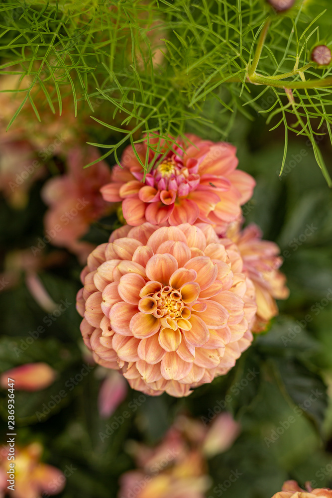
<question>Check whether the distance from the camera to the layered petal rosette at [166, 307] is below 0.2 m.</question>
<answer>No</answer>
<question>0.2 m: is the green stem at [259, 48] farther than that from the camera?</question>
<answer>Yes</answer>
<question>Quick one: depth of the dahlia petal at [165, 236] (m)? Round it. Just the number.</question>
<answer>0.29</answer>
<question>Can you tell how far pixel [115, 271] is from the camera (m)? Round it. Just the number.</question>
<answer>0.28</answer>
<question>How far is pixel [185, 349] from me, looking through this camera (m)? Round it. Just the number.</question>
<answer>0.28</answer>
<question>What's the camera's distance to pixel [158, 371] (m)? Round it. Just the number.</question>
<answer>0.28</answer>
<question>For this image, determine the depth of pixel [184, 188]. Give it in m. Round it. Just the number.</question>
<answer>0.30</answer>
